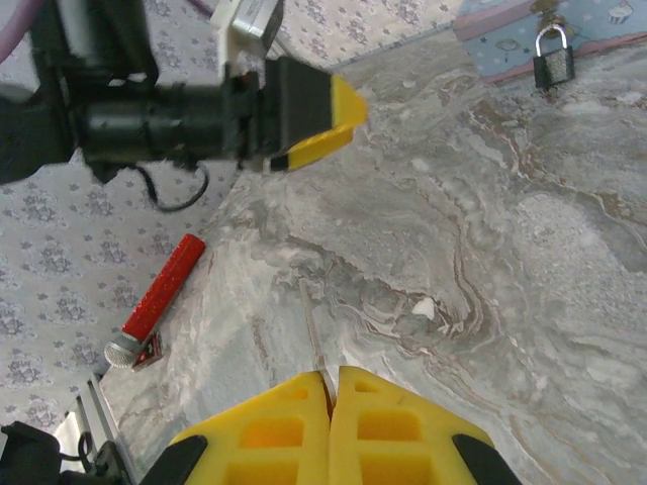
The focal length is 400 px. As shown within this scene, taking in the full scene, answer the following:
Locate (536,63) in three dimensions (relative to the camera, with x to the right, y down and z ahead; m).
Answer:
(0.200, -0.170, 0.370)

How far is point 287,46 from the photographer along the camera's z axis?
0.83 m

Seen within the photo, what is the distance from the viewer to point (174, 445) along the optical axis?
0.06m

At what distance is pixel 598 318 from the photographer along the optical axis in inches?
9.44

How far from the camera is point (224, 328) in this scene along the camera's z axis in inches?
19.82

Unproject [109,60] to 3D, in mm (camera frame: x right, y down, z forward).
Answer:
(-136, -116, 248)

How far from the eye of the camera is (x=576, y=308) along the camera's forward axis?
25.1 centimetres

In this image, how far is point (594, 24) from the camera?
34.4 cm

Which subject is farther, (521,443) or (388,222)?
(388,222)

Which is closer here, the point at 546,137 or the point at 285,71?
the point at 285,71

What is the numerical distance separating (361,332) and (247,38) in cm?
25.3

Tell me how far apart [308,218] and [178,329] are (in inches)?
10.25

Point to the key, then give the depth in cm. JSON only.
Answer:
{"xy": [311, 325], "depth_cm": 38.5}

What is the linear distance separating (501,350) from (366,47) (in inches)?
25.03

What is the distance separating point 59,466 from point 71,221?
0.39 m

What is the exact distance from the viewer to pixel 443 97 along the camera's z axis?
1.572 ft

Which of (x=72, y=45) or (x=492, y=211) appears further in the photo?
(x=492, y=211)

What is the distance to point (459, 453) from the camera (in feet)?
0.19
